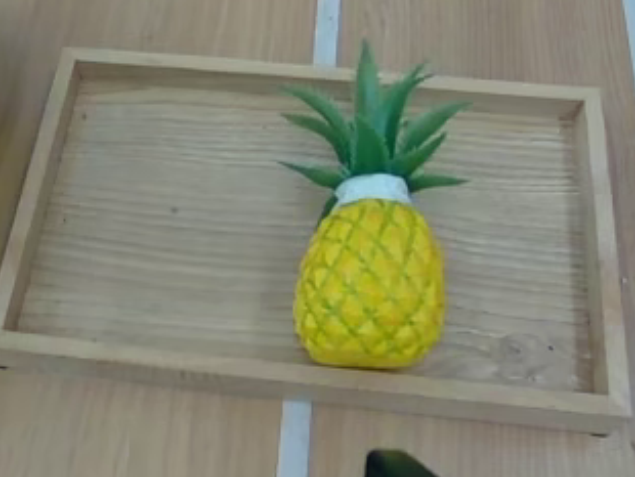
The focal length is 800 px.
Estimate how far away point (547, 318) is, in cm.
34.0
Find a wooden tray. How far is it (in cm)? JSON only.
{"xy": [160, 228], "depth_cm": 36.6}
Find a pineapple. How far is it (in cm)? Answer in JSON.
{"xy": [371, 289], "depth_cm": 28.8}
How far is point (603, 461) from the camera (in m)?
0.32
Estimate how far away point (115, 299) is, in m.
0.35
